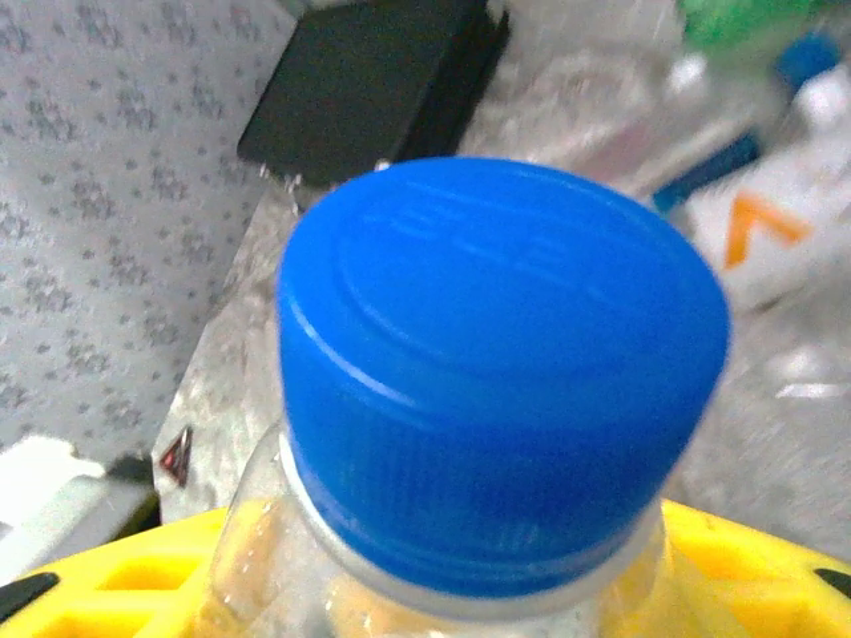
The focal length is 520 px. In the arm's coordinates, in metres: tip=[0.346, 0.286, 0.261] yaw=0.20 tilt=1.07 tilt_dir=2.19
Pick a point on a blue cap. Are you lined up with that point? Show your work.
Blue cap: pixel (497, 359)
Where the gripper would land, going straight down: (711, 558)
Offset right in the picture ≈ 0.036 m (measured parallel to the ground, though from here the point appears left of the landing spot)
Offset up in the picture ≈ 0.008 m
Picture right, in the arm's axes = (cos(yaw), sin(yaw)) = (cos(0.20), sin(0.20)) = (0.980, 0.199)
Picture up, in the arm's axes = (-sin(yaw), cos(yaw)) = (-0.199, 0.980)
Move = offset right · picture right + offset up · picture up = 0.036 · (0.980, 0.199) + 0.008 · (-0.199, 0.980) = (0.034, 0.015) m
Goal = tip + move = (0.346, 0.286) + (0.034, 0.015) = (0.380, 0.301) m
Length of the move = √(0.034² + 0.015²) = 0.037 m
Lined up (within 0.02 m)? 0.037 ≥ 0.02, so no
